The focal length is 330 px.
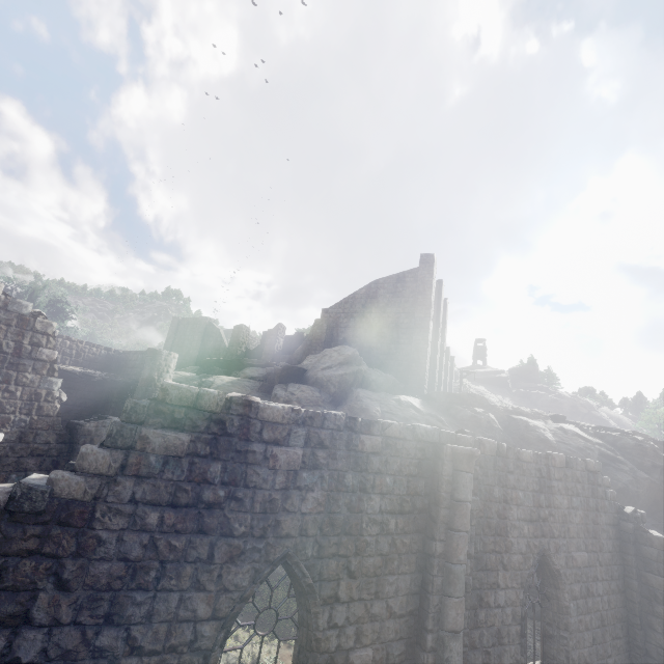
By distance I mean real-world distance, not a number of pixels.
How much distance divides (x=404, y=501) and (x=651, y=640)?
11.3 metres

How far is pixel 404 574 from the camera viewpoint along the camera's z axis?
24.8 ft

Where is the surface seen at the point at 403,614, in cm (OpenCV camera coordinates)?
(158, 627, 737)

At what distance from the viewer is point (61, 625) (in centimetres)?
475

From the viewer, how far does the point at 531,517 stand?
9945 millimetres

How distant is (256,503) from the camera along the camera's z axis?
20.5 feet

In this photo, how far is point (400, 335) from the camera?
2839 cm

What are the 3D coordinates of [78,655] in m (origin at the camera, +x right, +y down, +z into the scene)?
(-3.64, 4.64, 4.77)

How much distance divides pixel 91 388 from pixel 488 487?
2362cm

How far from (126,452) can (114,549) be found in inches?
56.3

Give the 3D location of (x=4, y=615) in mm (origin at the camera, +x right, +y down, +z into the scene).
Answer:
(-4441, 3849, 4504)

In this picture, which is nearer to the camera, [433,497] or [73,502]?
[73,502]

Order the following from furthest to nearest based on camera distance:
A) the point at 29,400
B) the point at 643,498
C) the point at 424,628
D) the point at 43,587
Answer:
the point at 643,498
the point at 29,400
the point at 424,628
the point at 43,587

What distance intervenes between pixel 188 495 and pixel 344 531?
10.9ft

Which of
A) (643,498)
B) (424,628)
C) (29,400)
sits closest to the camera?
(424,628)

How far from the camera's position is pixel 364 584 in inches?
277

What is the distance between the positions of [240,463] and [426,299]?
24591mm

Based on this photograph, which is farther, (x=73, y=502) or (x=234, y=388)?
(x=234, y=388)

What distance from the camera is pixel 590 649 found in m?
10.1

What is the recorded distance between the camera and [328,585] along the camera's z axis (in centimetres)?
664

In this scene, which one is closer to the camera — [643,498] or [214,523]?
[214,523]

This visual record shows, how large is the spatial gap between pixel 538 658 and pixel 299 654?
10.6 metres

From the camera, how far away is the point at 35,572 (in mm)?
4734
